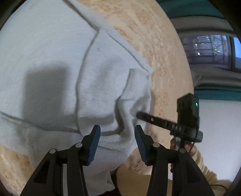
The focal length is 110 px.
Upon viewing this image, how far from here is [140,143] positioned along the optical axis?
0.288 ft

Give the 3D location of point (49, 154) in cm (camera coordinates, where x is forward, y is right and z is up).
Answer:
(6.7, -5.5, -4.0)

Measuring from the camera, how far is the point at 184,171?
0.049 metres

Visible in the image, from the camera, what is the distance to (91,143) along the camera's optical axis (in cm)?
8.4

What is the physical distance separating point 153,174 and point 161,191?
0.013 meters

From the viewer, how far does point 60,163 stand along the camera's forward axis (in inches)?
2.57

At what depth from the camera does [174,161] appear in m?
0.064

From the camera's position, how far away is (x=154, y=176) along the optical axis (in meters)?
0.049

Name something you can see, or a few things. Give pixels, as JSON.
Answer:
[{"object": "pale blue-grey fuzzy knit sweater", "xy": [50, 63]}]

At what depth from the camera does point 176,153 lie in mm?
67

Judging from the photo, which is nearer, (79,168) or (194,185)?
(194,185)

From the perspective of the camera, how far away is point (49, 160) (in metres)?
0.062

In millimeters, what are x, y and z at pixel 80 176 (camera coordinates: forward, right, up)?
(52, -24, -42)

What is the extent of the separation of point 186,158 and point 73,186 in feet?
0.235
